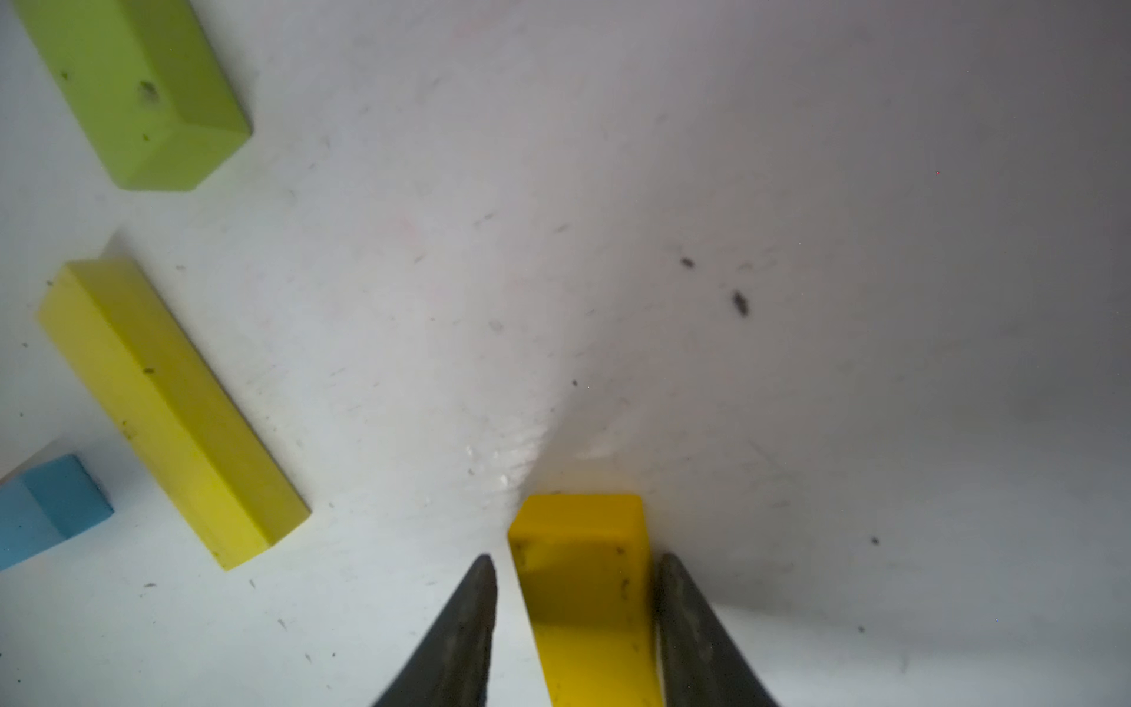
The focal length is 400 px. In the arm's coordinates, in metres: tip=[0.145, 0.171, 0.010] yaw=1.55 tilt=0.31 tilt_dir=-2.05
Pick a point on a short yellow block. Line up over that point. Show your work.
Short yellow block: pixel (582, 551)
Spot straight below the gripper: (569, 577)
Offset right in the picture ≈ 0.005 m
Offset up in the picture ≈ 0.017 m
Picture right, in the arm's axes = (cos(yaw), sin(yaw)) = (cos(1.55), sin(1.55)) = (0.021, 1.000)
Picture up, in the arm's axes = (-sin(yaw), cos(yaw)) = (-1.000, 0.021)
Move = offset right × picture right + offset up × picture up = 0.005 × (0.021, 1.000) + 0.017 × (-1.000, 0.021) = (-0.017, 0.005) m
New position = tip + move = (0.145, 0.171) + (-0.017, 0.005) = (0.128, 0.176) m
Distance to move = √((-0.017)² + 0.005²) = 0.018 m
Lined up already (within 0.02 m)? 0.018 < 0.02, so yes
